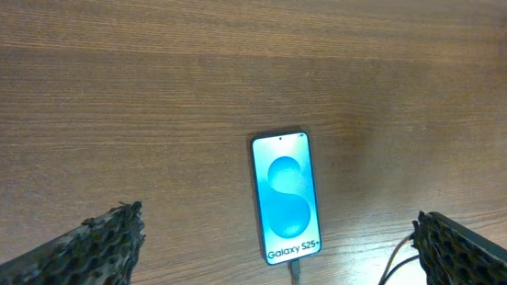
the phone measured length (inches) = 6.2
the phone span across (inches) = 3.0
